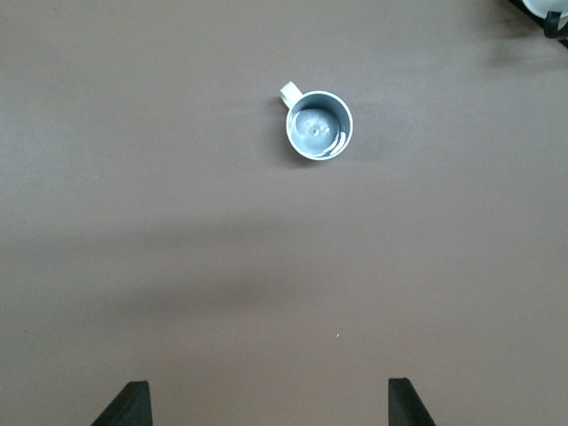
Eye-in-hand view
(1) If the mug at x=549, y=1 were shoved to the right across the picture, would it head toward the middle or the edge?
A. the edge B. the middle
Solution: A. the edge
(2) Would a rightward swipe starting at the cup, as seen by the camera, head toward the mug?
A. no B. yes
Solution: B. yes
